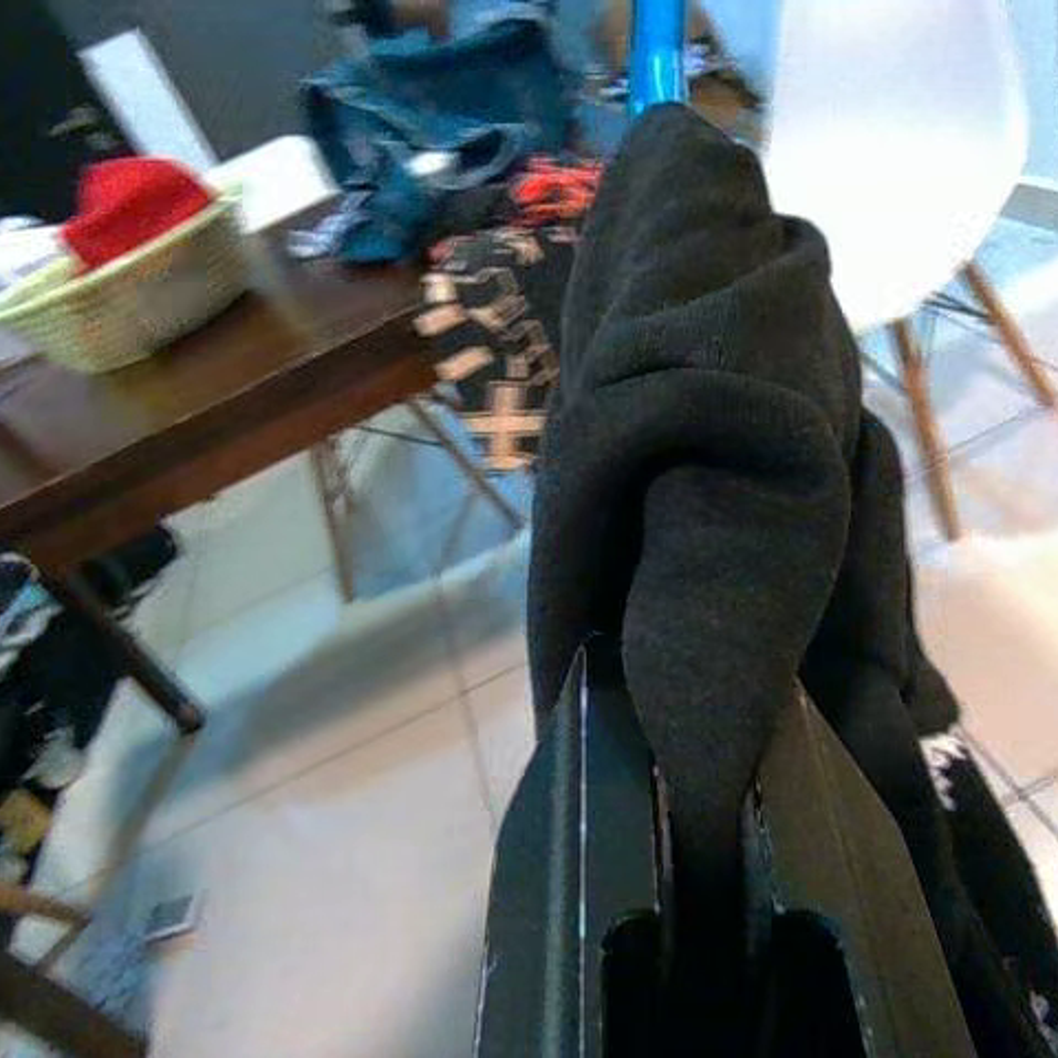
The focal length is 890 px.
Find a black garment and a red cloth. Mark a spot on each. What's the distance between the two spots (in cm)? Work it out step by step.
Black garment: pixel (719, 519), depth ≈ 8.6 cm
Red cloth: pixel (133, 199), depth ≈ 83.7 cm
Offset in the image plane ≈ 54.1 cm
Depth offset = 83.7 − 8.6 = 75.1 cm
Total distance = √(offset in the image plane² + depth offset²) = √(54.1² + 75.1²) = 92.6 cm
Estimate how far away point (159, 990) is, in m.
1.13
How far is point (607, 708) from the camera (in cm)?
7.8
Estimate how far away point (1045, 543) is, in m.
1.12
